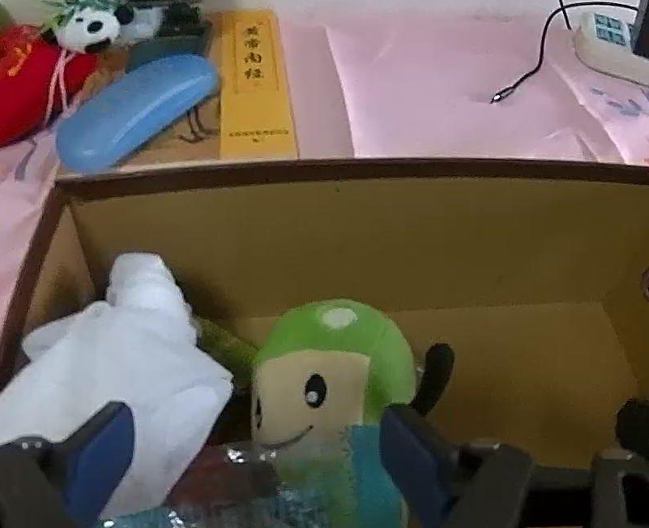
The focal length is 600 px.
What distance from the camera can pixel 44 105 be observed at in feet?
1.510

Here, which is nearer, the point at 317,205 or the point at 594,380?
the point at 317,205

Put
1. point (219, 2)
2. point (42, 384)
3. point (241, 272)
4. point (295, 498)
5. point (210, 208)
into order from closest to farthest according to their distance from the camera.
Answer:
point (42, 384) → point (295, 498) → point (210, 208) → point (241, 272) → point (219, 2)

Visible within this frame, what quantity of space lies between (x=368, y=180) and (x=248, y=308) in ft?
0.342

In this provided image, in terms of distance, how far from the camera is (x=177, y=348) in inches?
8.37

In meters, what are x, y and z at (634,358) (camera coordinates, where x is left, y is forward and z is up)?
(-0.190, 0.329, -0.057)

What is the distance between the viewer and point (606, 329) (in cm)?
34.9

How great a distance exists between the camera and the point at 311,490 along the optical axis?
7.84 inches

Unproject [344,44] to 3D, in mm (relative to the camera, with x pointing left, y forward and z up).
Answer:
(-22, 562, 214)

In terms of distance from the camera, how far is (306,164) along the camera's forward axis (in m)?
0.268

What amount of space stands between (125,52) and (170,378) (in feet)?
1.410

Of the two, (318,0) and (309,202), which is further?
(318,0)

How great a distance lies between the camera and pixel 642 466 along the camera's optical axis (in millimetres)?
87

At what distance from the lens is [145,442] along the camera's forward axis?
17.4 centimetres

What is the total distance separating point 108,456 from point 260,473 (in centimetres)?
9.2

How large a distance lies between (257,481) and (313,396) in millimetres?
48

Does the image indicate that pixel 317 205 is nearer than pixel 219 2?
Yes

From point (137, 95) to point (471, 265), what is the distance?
0.896 ft

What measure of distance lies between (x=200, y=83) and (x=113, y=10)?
0.126 m

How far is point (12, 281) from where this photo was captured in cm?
34.3

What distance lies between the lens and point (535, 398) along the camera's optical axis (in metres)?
0.317

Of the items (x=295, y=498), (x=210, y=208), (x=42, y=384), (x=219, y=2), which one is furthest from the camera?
(x=219, y=2)

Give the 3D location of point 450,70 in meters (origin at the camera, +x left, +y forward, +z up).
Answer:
(-0.122, 0.545, 0.183)
